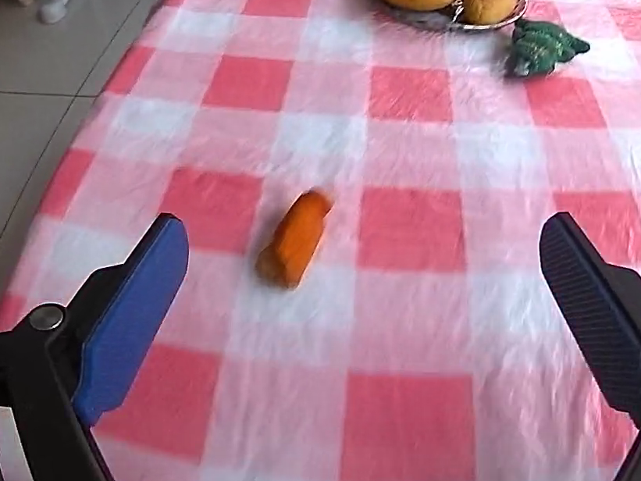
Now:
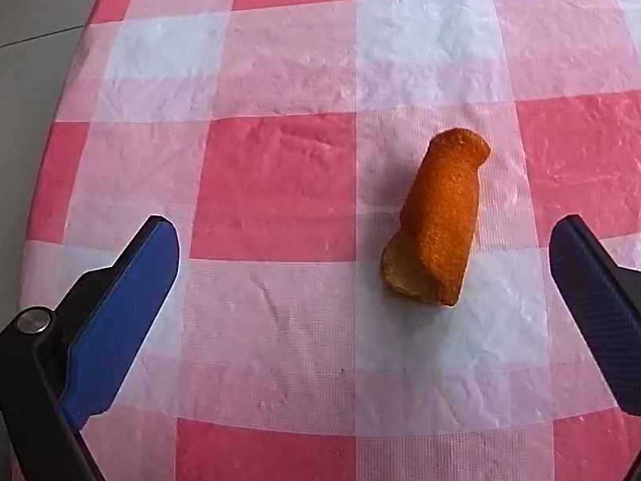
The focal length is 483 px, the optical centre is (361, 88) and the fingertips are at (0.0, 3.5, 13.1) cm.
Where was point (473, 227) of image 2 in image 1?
[314, 247]
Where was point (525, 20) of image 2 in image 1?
[384, 139]
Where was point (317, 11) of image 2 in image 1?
[254, 115]
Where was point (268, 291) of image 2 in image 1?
[190, 264]
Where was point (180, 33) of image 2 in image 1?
[165, 111]
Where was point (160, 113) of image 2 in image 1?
[144, 156]
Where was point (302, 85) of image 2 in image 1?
[235, 157]
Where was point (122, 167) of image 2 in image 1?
[113, 183]
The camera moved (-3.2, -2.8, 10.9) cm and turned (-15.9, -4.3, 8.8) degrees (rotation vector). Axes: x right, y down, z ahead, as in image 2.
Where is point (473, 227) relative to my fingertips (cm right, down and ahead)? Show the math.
In image 1: (314, 247)
Lens distortion: small
Corrected for the turn = (314, 247) rotated by (15.9, 4.3, -8.8) degrees = (365, 110)
Disparity in y = 110 − 227 = -117 px
Pixels from centre = 110 − 88 = 22 px
Depth = (focal length × move down − pixels from centre × move ahead) / disparity = (483 × (-2.8) − 22 × 10.9) / (-117) = (-1352.4 − 239.8) / (-117) = -1592.2 / (-117) = 13.6 cm
Right of the camera ≈ 3.3 cm
Down from the camera ≈ 4.1 cm
From the fingertips = (right, down, depth) − fingertips = (3.3, 4.1, 13.6) − (0.0, 3.5, 13.1) = (3.3, 0.6, 0.5) cm
Would the fingertips close on that exact spot? maybe
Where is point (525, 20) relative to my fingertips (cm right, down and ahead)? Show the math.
In image 1: (384, 139)
Lens distortion: too large to triangulate
Depth ≈ 18.7 cm
Right of the camera ≈ 6.7 cm
Down from the camera ≈ -2.8 cm
From the fingertips = (right, down, depth) − fingertips = (6.7, -2.8, 18.7) − (0.0, 3.5, 13.1) = (6.7, -6.3, 5.6) cm
Would the fingertips close on that exact spot? no
